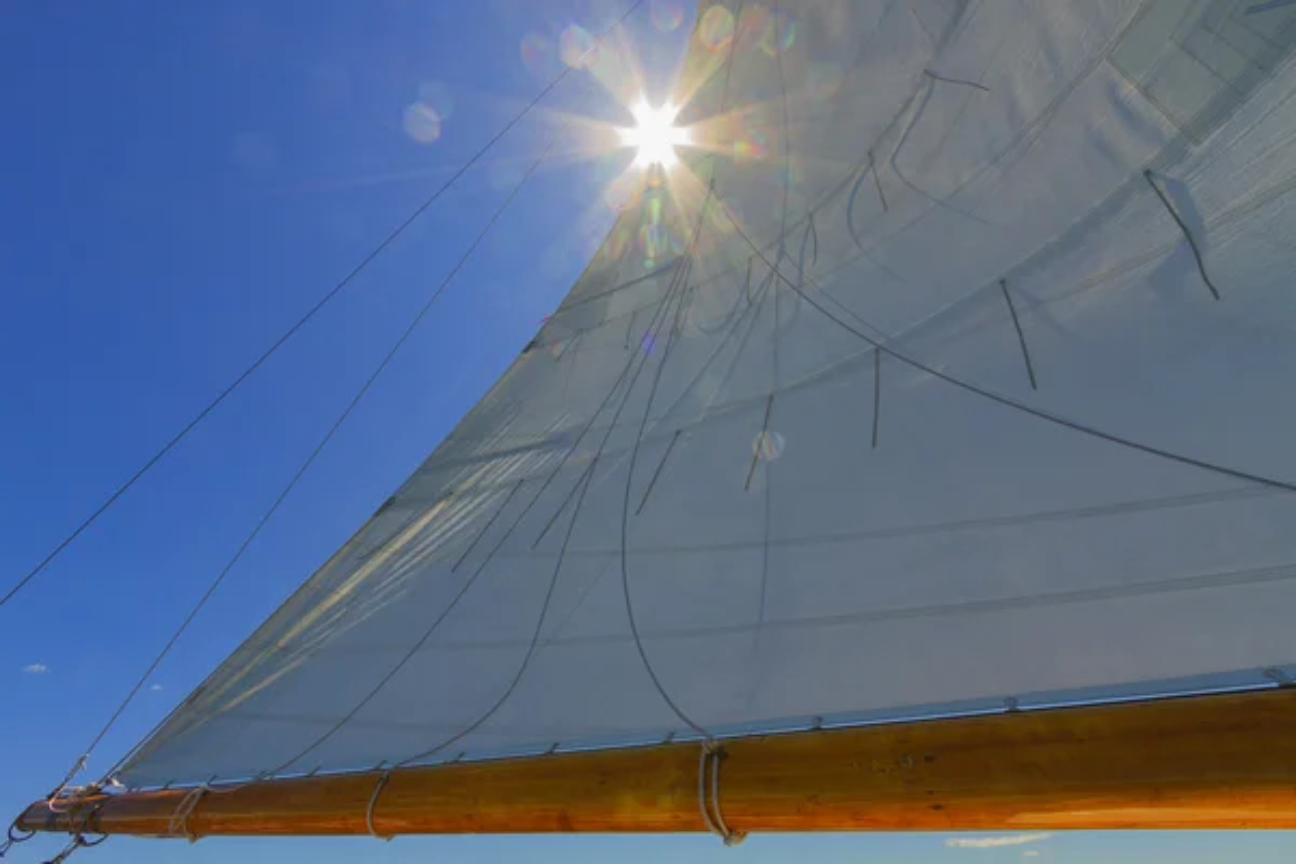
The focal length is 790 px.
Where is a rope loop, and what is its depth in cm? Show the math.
Position in the image: (713, 798)
Edges: (705, 741), (726, 845)
Size in the image = sqrt((726 - 705)**2 + (845 - 741)**2) = 106 px
Real size ~ 25.0 cm
Depth = focal length * real size / size in the image = 790 * 25.0 / 106 = 186.3 cm
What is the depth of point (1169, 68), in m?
2.587
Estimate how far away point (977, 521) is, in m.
2.018
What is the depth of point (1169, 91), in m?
2.542
